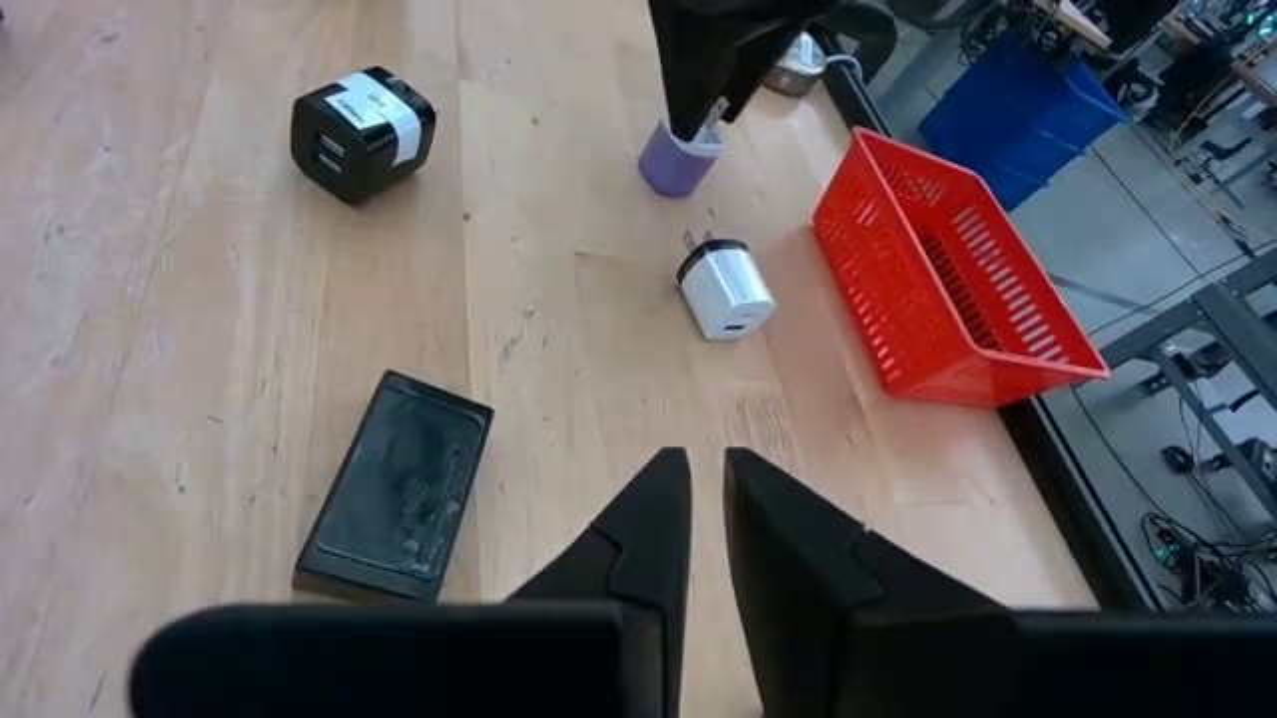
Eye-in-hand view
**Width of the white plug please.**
I'd put it at 32 millimetres.

